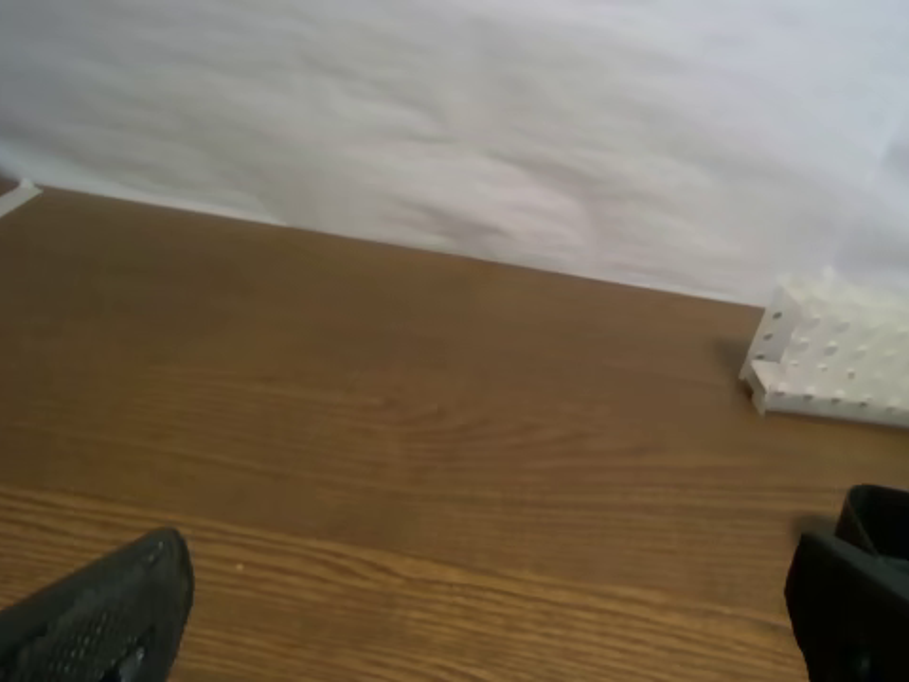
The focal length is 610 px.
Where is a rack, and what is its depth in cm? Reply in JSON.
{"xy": [887, 355], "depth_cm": 44.0}
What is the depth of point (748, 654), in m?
0.282
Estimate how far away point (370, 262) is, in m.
0.590
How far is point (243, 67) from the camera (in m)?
0.561
